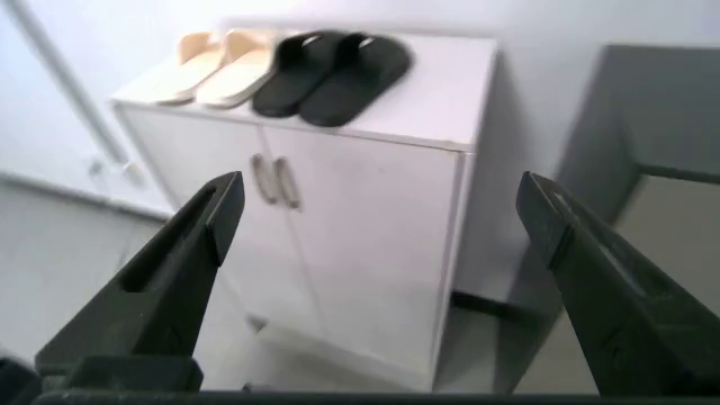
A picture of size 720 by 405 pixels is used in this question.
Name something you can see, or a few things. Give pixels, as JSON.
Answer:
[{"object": "cabinet", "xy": [371, 225]}, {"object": "handles", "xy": [287, 183]}]

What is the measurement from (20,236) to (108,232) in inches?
14.25

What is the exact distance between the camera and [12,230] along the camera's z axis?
1417 mm

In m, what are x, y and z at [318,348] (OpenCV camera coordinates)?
(-0.117, 0.432, 1.077)

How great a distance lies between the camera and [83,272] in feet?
4.205

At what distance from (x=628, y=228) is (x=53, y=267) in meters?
1.681

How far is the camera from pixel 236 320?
113.8cm

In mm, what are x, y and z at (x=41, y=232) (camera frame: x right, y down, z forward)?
(-1224, 119, 1397)

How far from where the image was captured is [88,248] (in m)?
1.337

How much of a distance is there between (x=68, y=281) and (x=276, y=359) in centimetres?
82.3

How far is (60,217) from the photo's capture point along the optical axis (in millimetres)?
1428

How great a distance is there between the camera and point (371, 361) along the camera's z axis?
1.045 meters

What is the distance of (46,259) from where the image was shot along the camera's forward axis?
52.24 inches

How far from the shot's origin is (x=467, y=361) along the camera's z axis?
3.369 feet
